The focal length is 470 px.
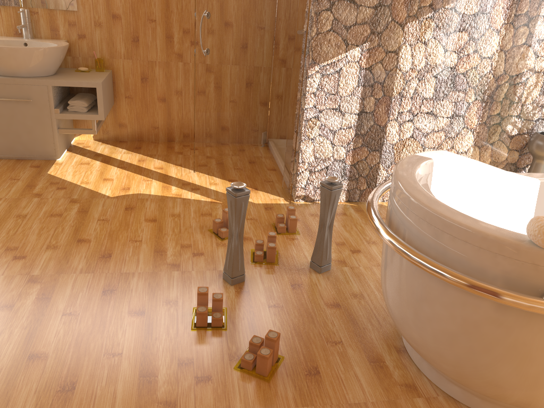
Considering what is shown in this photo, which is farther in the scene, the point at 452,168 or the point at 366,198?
the point at 366,198

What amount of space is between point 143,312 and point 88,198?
1.19 m

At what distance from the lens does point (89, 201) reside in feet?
9.30

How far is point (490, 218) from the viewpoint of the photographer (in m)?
2.02

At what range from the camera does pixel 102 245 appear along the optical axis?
7.82 ft

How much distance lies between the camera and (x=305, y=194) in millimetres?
3002

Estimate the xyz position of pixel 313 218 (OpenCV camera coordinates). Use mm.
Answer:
(253, 85, 2853)

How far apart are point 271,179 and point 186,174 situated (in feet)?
1.97

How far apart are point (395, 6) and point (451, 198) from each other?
1.25 m

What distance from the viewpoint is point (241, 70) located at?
11.4 feet

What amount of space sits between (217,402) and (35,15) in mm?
3170

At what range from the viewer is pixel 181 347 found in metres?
1.76

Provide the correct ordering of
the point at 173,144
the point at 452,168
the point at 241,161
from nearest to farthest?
the point at 452,168
the point at 241,161
the point at 173,144

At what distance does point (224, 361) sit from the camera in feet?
5.62

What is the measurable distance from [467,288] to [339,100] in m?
1.73

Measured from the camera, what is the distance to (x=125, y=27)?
3.56 metres

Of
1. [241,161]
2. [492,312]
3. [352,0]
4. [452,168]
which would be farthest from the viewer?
[241,161]

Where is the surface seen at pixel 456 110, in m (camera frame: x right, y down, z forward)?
(1.15, -0.58, 2.92)

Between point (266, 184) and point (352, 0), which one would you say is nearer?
point (352, 0)

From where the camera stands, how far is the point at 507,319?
131 cm

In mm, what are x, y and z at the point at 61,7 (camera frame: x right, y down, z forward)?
(-1531, -1434, 3433)

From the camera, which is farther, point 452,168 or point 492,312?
point 452,168

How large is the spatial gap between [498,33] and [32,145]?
123 inches
